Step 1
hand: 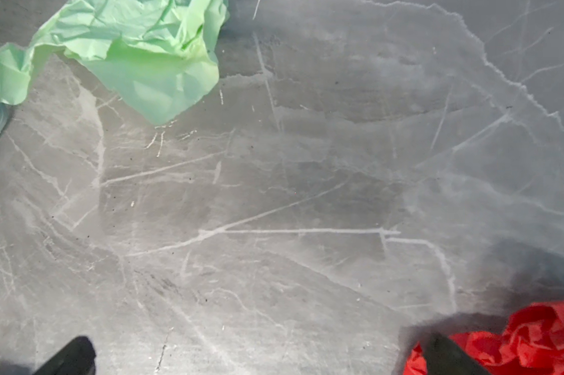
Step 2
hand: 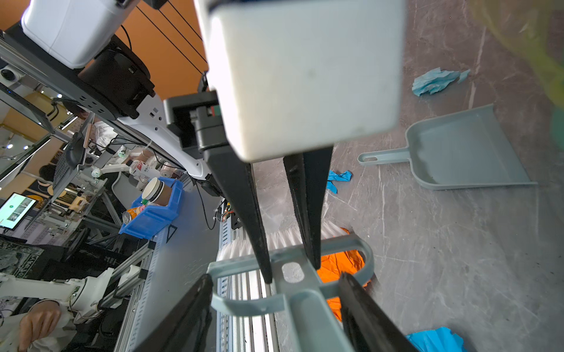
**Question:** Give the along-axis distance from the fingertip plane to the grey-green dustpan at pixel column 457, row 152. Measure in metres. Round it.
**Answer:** 0.21 metres

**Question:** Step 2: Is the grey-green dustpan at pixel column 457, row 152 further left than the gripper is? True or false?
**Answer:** False

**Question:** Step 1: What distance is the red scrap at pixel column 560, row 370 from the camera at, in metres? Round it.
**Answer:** 0.13 metres

